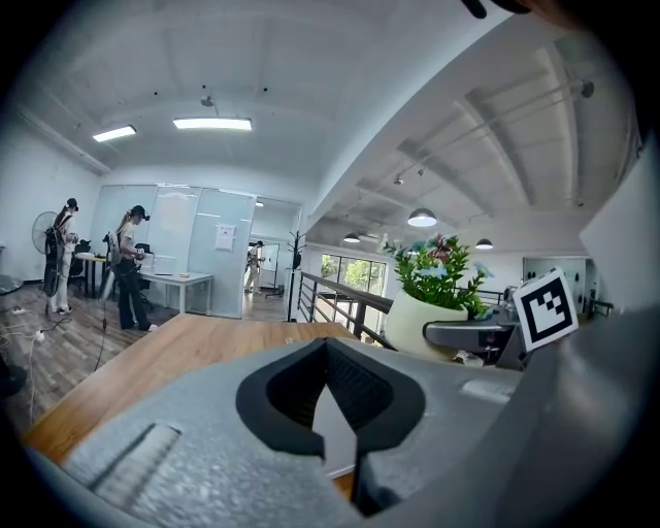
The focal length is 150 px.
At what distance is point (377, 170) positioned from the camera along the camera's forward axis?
3462 mm

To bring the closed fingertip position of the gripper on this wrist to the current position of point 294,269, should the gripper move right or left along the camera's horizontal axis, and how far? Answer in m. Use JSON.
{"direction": "left", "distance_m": 0.624}

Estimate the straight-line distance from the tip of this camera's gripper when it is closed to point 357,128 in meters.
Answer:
2.037

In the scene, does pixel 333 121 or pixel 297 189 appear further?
pixel 297 189

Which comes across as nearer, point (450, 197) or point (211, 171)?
point (211, 171)

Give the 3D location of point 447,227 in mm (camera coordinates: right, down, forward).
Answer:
(4969, -1467, 5483)

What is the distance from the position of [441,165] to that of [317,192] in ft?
9.670

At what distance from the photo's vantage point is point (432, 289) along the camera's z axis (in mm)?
200

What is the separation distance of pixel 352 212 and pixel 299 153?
3284 millimetres

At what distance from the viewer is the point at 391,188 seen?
404.6 centimetres

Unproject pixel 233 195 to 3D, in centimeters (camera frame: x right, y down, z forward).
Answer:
(-186.0, -133.6, 268.7)

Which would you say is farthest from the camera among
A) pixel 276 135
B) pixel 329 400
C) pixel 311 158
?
pixel 311 158

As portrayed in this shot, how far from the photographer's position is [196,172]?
2.396m

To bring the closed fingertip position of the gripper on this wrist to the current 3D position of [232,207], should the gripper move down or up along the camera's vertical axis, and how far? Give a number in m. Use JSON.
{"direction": "up", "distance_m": 1.128}

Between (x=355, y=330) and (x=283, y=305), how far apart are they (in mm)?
3680

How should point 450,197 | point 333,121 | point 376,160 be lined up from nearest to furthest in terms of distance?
point 376,160
point 333,121
point 450,197

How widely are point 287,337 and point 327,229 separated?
617.4 centimetres

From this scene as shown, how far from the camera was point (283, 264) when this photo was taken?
5.307 metres

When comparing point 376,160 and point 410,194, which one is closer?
point 376,160

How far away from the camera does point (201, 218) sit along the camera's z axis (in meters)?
2.491

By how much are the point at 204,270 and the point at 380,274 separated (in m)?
6.922

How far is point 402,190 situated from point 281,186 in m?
3.351

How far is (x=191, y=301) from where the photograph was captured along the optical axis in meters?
2.400

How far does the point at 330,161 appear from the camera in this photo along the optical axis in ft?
8.022

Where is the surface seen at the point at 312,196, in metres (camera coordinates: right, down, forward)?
(-0.312, -1.430, 3.208)

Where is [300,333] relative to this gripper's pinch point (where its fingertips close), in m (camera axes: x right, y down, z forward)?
(-0.158, 0.344, 0.710)

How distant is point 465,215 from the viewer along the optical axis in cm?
434.5
